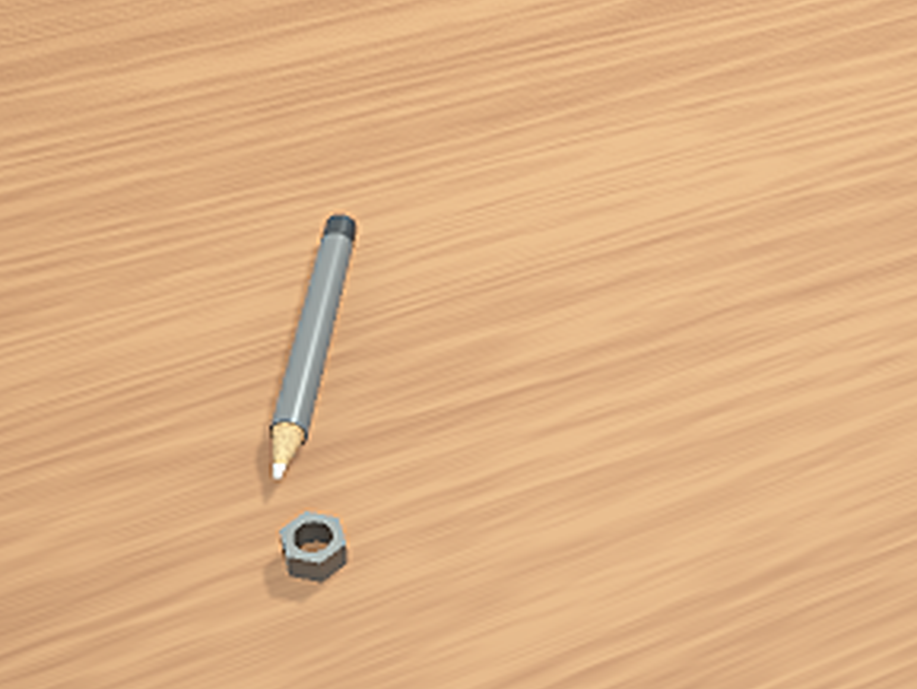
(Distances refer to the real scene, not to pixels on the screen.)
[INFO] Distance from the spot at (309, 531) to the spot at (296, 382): 5.3 centimeters
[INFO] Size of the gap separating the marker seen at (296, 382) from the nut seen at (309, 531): 1.7 centimeters
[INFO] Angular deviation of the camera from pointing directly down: 49°
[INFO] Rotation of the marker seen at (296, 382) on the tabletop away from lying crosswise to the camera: 85°
